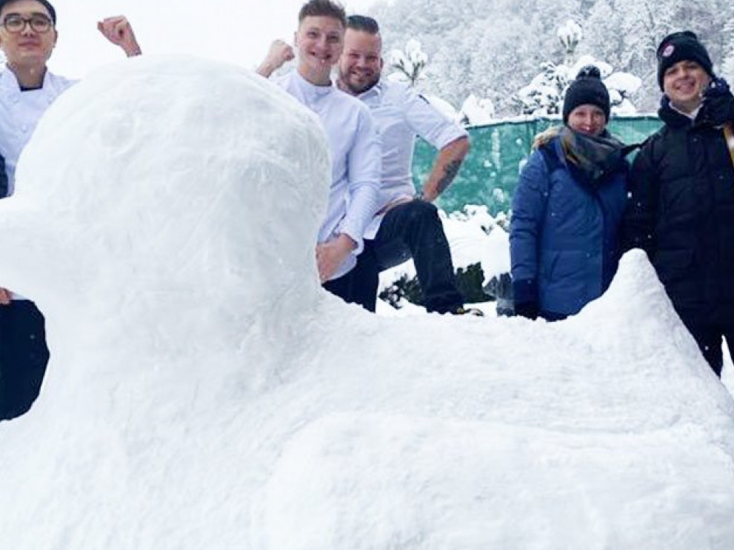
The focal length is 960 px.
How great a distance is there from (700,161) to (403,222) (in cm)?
106

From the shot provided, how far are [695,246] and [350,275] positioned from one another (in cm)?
119

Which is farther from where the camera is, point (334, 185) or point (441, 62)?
point (441, 62)

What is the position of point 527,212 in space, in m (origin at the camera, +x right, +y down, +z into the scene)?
(0.60, -0.23, 3.56)

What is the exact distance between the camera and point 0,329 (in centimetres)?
307

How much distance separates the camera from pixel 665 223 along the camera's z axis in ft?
11.1

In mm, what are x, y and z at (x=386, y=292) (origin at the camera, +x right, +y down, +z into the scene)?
(154, 135, 7239)

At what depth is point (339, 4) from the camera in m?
3.30

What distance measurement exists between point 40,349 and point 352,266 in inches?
41.2

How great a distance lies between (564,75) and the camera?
1687cm

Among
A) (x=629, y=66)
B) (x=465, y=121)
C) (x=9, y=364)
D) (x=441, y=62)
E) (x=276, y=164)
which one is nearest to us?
(x=276, y=164)

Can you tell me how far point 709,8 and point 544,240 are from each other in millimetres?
46372

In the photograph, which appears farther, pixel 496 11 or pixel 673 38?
pixel 496 11

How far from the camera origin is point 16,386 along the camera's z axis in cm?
310

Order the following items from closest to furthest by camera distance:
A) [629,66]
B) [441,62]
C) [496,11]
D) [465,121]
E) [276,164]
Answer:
1. [276,164]
2. [465,121]
3. [629,66]
4. [441,62]
5. [496,11]

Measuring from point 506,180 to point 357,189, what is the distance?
7.90 metres

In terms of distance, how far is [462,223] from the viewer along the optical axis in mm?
9155

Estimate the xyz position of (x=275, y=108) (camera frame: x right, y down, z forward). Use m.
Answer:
(-0.17, -0.31, 1.82)

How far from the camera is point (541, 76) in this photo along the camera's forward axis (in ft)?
62.5

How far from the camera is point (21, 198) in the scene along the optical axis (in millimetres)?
1788

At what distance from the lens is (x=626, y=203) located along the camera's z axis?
353cm

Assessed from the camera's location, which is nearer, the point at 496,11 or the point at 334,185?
the point at 334,185

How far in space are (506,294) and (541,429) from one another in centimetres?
428
